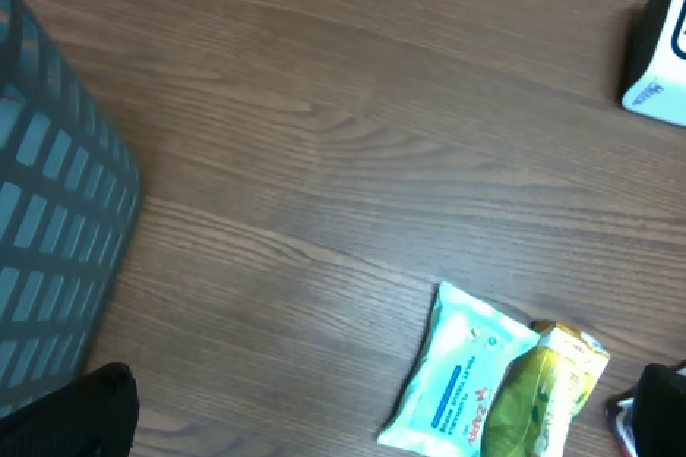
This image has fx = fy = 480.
Question: How far must you still advance to be level with the packet @ 474,340?
[a] 224 mm
[b] 141 mm
Answer: [a] 224 mm

Question: Left or right: where is the packet @ 474,340 relative to the jaws?
[a] right
[b] left
Answer: [a] right

